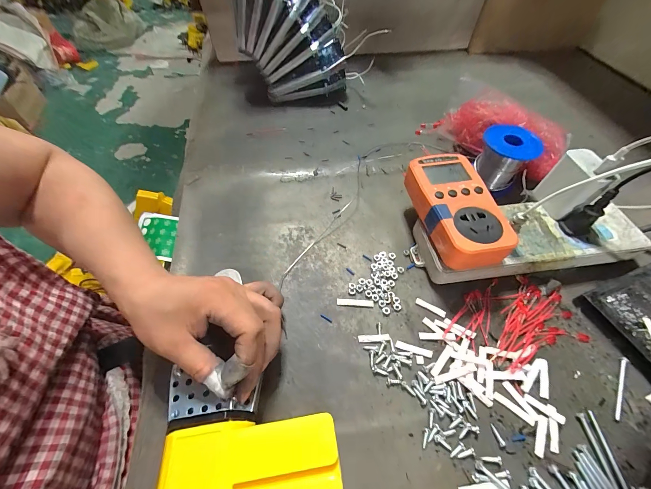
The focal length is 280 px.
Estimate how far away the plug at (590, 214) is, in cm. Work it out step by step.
Edges: (560, 228), (619, 191)
Actual size ≈ 6.8 cm
Size in pixels = √((619 - 560)² + (228 - 191)²) = 70 px
Depth = focal length × actual size / size in pixels = 280 × 6.8 / 70 = 27.2 cm
